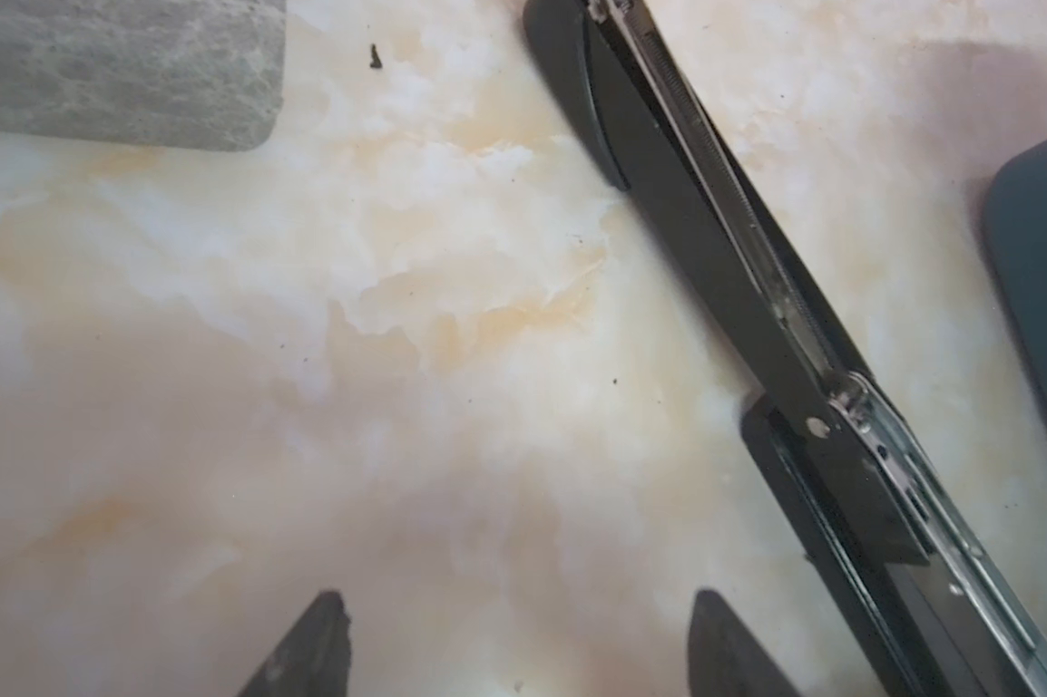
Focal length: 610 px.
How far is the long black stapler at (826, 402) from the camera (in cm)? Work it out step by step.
Real size ≈ 3.9 cm
Edges: (750, 452), (872, 374)
Size in pixels = √((872 - 750)² + (452 - 374)²) = 145 px
Distance = focal length · real size / size in pixels = 610 · 3.9 / 145 = 16.4 cm
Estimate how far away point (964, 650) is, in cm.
16.1
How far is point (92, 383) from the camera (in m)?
0.121
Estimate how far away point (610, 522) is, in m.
0.157
